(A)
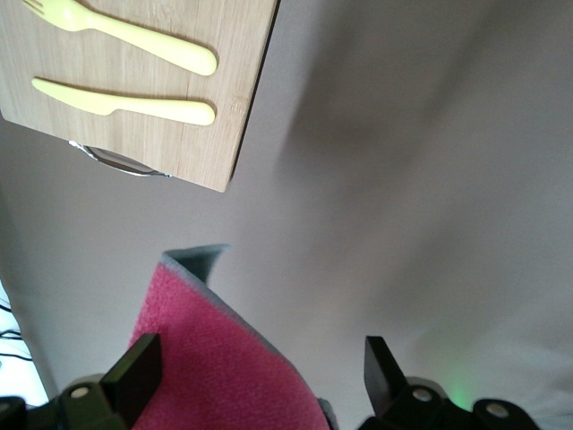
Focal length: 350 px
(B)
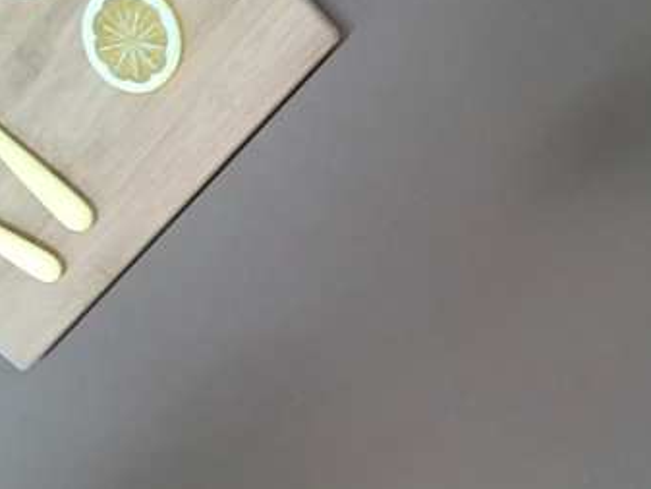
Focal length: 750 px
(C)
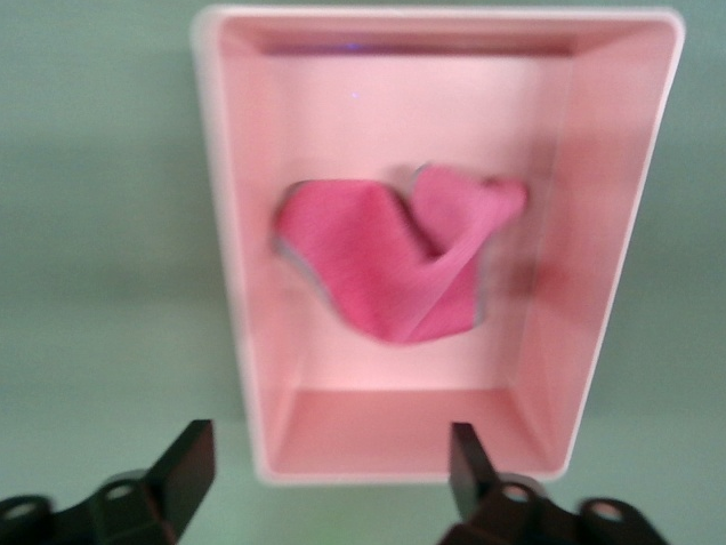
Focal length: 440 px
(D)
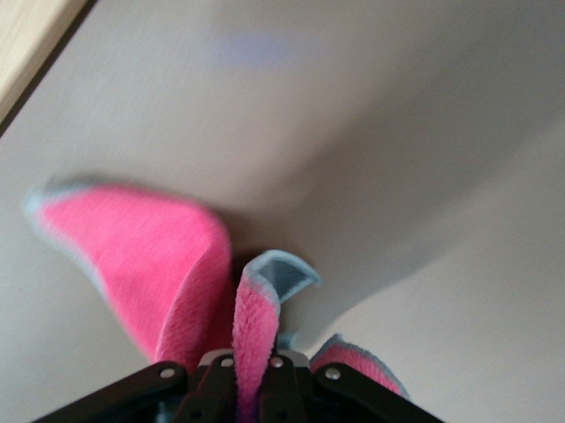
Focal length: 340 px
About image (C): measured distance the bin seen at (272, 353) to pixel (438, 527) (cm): 32.5
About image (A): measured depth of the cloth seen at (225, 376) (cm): 14.2
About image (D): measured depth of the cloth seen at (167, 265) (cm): 20.2
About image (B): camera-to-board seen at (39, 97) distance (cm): 47.2
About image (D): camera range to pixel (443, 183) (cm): 19.7
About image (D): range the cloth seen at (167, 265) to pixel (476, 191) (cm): 18.8
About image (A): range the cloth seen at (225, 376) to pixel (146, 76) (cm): 26.7
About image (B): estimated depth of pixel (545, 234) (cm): 45.1
